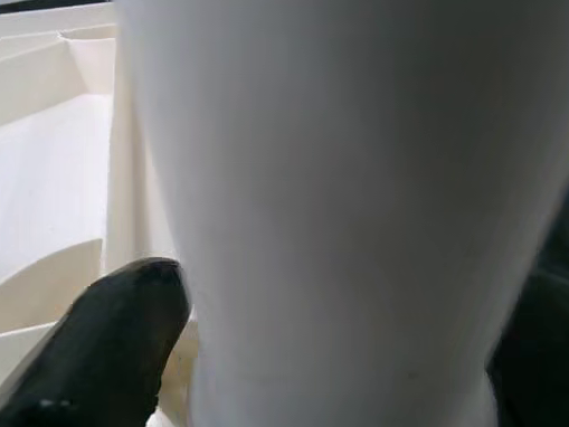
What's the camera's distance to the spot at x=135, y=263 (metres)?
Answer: Around 0.086 m.
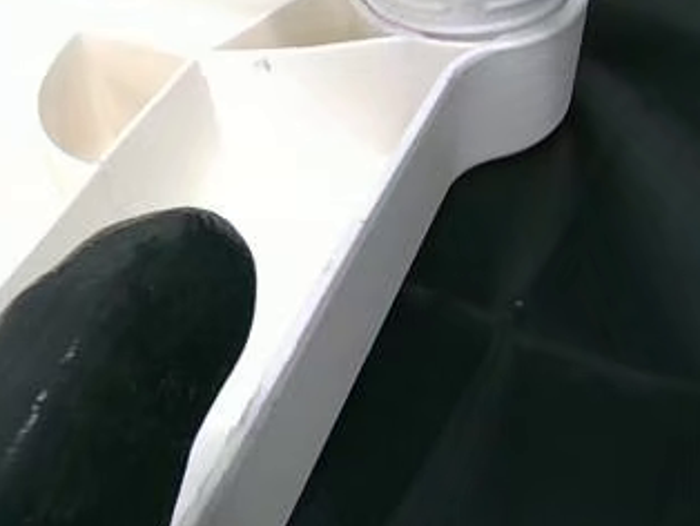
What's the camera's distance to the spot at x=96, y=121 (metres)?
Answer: Around 0.182 m.
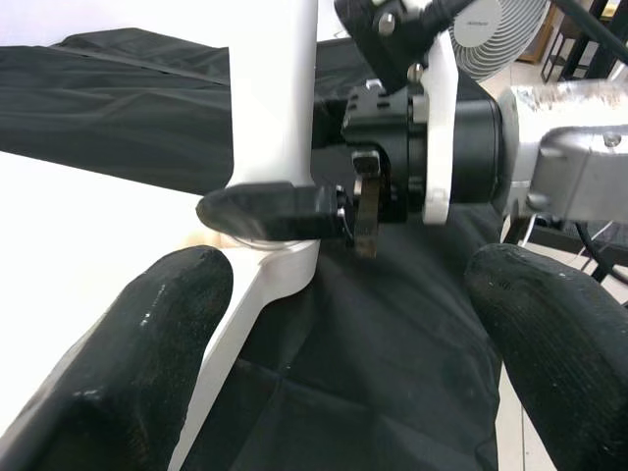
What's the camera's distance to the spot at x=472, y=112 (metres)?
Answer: Around 0.151 m.
